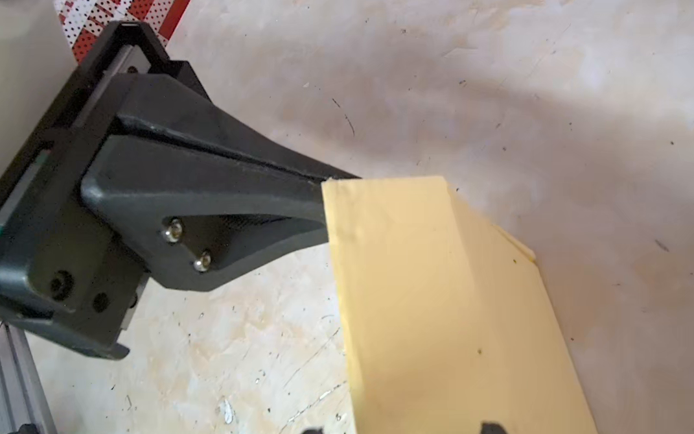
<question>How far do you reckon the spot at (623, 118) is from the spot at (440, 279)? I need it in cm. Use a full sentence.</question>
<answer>Measured in 3D, the distance from the spot at (623, 118) to the spot at (440, 279) is 15.4 centimeters.</answer>
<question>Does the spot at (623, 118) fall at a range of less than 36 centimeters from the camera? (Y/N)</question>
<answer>Y</answer>
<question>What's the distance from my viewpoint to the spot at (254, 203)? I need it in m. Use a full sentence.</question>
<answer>From the lens, the spot at (254, 203) is about 0.139 meters away.</answer>
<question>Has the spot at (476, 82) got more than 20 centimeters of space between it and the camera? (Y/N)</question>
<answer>Y</answer>
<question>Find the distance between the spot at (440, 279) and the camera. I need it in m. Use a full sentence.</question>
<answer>The spot at (440, 279) sits 0.120 meters from the camera.</answer>
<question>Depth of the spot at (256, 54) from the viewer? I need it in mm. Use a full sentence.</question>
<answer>Along the camera's viewing axis, the spot at (256, 54) is 454 millimeters out.</answer>
